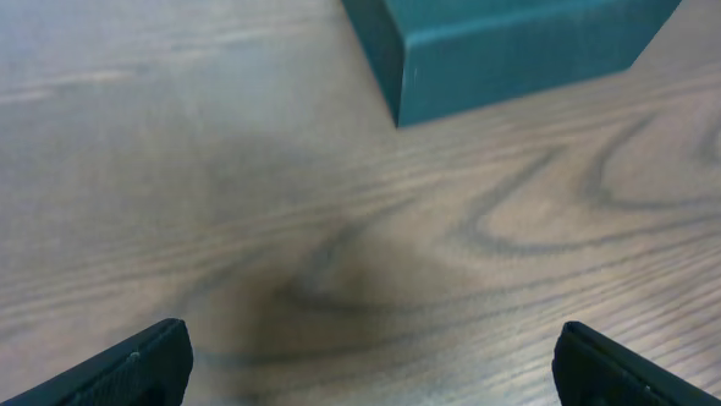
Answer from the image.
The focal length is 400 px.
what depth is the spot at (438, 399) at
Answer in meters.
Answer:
0.214 m
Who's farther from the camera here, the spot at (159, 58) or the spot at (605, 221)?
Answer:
the spot at (159, 58)
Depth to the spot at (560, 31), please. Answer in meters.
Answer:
0.250 m
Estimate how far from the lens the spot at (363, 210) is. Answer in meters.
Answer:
0.264 m
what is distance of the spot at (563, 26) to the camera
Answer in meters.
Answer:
0.247 m
